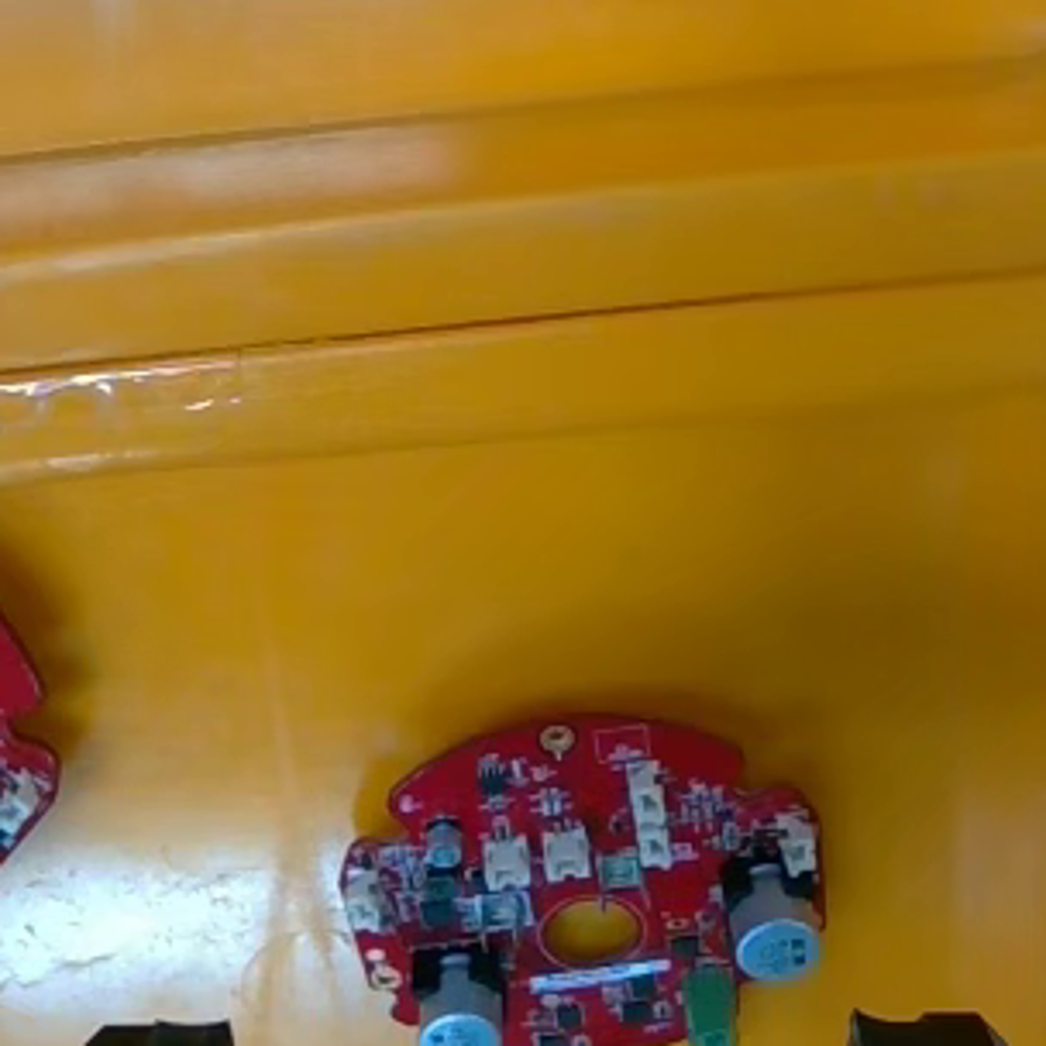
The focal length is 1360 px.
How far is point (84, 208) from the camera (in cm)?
18.5
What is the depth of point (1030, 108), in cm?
18.3
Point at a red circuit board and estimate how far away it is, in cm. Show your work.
Position in the image: (541, 820)
Endpoints: (346, 901), (817, 872)
Span in the image = √((817 - 346)² + (901 - 872)²) = 472 px
Physical span ≈ 8.8 cm
Distance from the camera = focal length × physical span / span in the image = 1360 × 8.8 / 472 = 25.4 cm
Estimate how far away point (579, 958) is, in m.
0.270
